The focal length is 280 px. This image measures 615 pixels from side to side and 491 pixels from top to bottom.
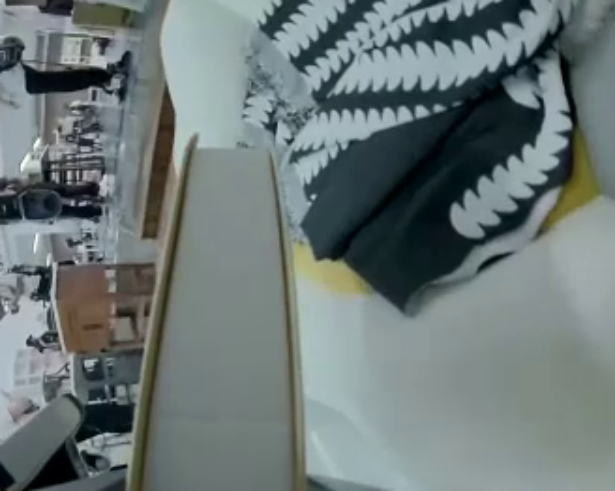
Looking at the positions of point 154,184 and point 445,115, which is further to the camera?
point 154,184

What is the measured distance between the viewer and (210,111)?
1.534 ft

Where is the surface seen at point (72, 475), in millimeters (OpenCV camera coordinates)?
(-163, 158, 109)

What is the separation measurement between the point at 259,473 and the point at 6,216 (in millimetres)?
3512

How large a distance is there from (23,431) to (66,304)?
1.900m

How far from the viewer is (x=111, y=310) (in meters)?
1.690

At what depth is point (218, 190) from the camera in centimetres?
12.4

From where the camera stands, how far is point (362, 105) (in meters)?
0.321

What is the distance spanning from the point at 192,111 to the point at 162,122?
1.015 meters

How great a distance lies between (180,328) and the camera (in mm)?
83

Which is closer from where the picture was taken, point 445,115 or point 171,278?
point 171,278

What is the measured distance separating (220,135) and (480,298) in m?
0.438

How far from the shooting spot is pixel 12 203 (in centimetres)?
194.9

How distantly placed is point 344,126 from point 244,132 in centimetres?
18.0

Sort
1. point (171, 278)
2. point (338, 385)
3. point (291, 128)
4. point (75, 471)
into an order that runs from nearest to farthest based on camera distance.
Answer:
point (171, 278), point (75, 471), point (338, 385), point (291, 128)

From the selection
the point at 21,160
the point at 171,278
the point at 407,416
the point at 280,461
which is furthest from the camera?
the point at 21,160

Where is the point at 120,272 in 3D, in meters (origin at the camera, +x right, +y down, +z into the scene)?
(-1.388, 0.139, 1.842)

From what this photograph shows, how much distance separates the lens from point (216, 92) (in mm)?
453

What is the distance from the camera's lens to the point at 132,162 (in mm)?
1616

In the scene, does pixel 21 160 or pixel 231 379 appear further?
pixel 21 160

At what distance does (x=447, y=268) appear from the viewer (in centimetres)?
25.3

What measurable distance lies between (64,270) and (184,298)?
215.8 cm

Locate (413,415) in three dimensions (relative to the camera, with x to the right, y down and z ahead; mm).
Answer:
(119, 164, 260)
